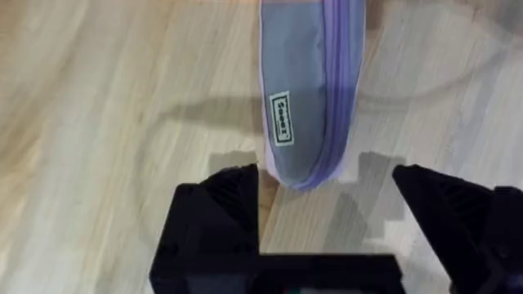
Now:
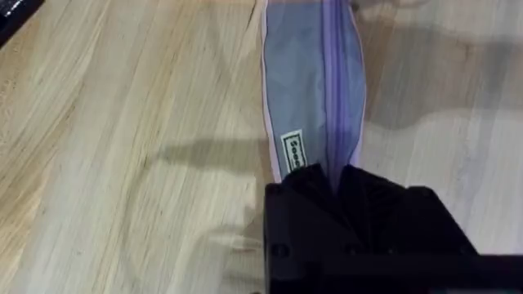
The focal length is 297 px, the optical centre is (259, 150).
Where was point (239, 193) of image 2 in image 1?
[231, 152]
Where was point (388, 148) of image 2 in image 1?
[382, 112]
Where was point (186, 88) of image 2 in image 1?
[182, 44]
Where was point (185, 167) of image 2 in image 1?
[179, 125]
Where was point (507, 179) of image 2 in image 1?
[498, 147]
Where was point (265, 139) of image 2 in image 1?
[259, 98]
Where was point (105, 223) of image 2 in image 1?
[103, 175]
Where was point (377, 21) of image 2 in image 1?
out of view
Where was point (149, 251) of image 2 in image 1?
[145, 202]
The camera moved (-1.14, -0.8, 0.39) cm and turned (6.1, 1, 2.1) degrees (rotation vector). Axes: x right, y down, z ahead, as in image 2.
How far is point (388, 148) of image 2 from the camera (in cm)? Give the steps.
Match in image 1: (382, 112)
Lens distortion: small
Corrected for the turn = (382, 112) rotated by (-6.1, -1, -2.1) degrees = (374, 140)
Shift in x = 374 - 388 = -14 px
Pixels from centre = 374 - 259 = 115 px
Depth = (focal length × move right - pixels from centre × move ahead) / shift = (297 × (-1.14) - 115 × 0.39) / (-14) = (-338.58 - 44.85) / (-14) = -383.43 / (-14) = 27.4 cm
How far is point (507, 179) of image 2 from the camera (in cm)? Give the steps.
Match in image 1: (498, 147)
Lens distortion: small
Corrected for the turn = (498, 147) rotated by (-6.1, -1, -2.1) degrees = (491, 170)
Shift in x = 491 - 507 = -16 px
Pixels from centre = 491 - 259 = 232 px
Depth = (focal length × move right - pixels from centre × move ahead) / shift = (297 × (-1.14) - 232 × 0.39) / (-16) = (-338.58 - 90.48) / (-16) = -429.06 / (-16) = 26.8 cm
